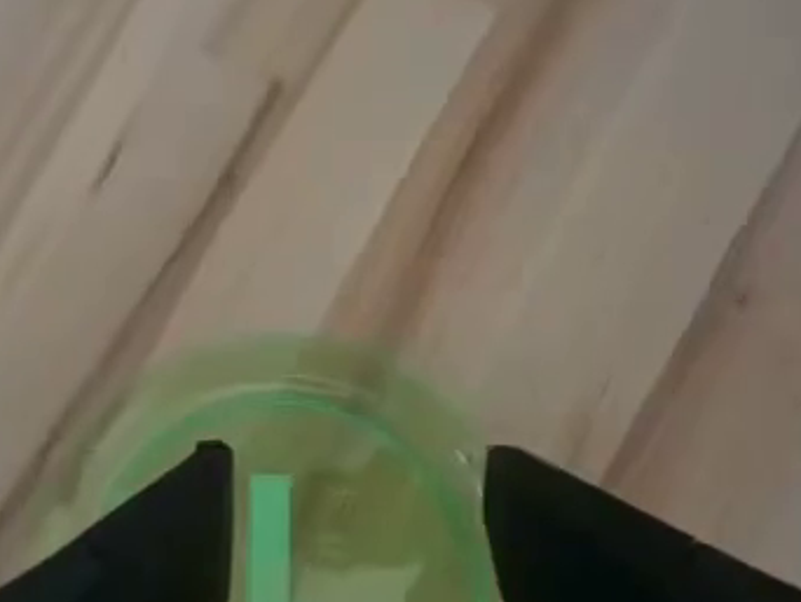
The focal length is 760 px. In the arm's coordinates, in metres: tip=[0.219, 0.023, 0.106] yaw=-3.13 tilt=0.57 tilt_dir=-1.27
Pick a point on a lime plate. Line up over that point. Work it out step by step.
Lime plate: pixel (310, 521)
Where the gripper would land: (410, 494)
Error right in the picture: about -0.028 m
Error up in the picture: about -0.008 m
Picture right, in the arm's axes = (cos(yaw), sin(yaw)) = (cos(-3.13), sin(-3.13)) = (-1.000, -0.012)
Picture up, in the arm's axes = (-sin(yaw), cos(yaw)) = (0.012, -1.000)
Move = error right * picture right + error up * picture up = -0.028 * (-1.000, -0.012) + (-0.008) * (0.012, -1.000) = (0.028, 0.008) m
Goal = tip + move = (0.219, 0.023) + (0.028, 0.008) = (0.247, 0.031) m
Length of the move = sqrt(0.028^2 + 0.008^2) = 0.029 m
Already lined up (within 0.02 m)? 0.029 >= 0.02, so no
